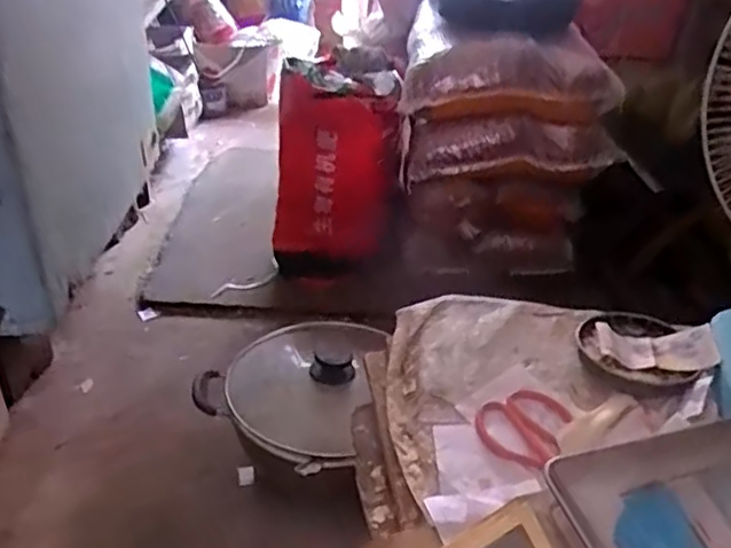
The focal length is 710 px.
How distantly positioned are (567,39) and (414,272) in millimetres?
603

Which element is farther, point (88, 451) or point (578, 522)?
point (88, 451)

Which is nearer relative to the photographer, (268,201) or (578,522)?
(578,522)

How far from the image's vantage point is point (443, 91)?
1421mm

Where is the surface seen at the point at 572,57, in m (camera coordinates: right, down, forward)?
(0.418, -0.437, 1.427)

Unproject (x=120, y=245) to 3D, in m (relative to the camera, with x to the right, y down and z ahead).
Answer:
(-0.626, -0.072, 1.804)

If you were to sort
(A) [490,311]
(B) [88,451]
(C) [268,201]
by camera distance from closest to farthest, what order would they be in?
(A) [490,311] → (B) [88,451] → (C) [268,201]

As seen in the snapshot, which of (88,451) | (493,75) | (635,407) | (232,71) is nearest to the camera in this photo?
(635,407)

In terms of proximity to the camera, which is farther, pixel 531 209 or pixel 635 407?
pixel 531 209

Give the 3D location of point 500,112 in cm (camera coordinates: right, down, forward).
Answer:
(27.8, -33.3, 145.8)

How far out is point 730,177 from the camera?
2.439ft

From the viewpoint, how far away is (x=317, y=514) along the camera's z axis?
116.5 centimetres

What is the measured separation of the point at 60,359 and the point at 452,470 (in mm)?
1015

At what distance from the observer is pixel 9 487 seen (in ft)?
3.823

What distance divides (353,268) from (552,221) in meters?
0.474

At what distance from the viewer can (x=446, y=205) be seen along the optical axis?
5.121 ft

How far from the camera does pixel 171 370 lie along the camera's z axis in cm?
147.9

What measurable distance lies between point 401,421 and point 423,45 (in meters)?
1.036

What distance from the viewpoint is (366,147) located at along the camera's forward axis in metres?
1.514

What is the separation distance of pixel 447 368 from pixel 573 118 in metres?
0.843

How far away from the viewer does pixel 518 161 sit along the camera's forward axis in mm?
1505

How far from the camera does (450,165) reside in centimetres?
153.3

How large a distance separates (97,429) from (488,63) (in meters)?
1.008
